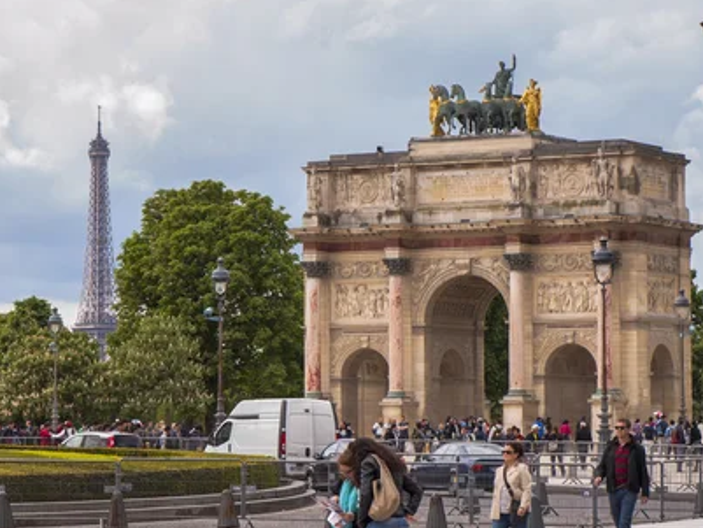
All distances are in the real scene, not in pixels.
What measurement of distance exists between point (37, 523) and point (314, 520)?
6.32 m

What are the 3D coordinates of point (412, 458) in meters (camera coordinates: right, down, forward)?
(1.51, 4.79, 56.87)

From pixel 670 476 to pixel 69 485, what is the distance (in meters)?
12.9

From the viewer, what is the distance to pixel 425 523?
1666 inches

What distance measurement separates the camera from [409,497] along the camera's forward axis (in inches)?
790

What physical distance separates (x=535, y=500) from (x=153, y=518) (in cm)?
703

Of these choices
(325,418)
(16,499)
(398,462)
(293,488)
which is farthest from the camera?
(325,418)

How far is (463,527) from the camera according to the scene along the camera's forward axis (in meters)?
40.7

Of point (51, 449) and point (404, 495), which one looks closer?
point (404, 495)

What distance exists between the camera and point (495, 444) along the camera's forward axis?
193 ft

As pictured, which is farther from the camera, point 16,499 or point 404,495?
point 16,499

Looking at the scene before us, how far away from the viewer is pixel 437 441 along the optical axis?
247 ft

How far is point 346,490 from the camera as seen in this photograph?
66.3 feet

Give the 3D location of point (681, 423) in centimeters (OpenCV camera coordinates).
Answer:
(1088, 527, 7648)

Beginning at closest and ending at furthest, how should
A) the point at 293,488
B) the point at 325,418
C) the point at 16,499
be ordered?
1. the point at 16,499
2. the point at 293,488
3. the point at 325,418

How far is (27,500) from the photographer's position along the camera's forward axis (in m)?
39.4

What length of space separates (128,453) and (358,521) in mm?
34164

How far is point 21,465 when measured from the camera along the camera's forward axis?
40.8 metres

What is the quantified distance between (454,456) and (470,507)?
1267 cm

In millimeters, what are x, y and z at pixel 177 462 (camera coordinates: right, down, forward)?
(-3251, 3712, 43140)

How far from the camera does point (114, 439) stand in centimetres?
6311

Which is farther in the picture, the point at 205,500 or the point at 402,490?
the point at 205,500

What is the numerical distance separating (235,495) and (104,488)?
13.3 ft
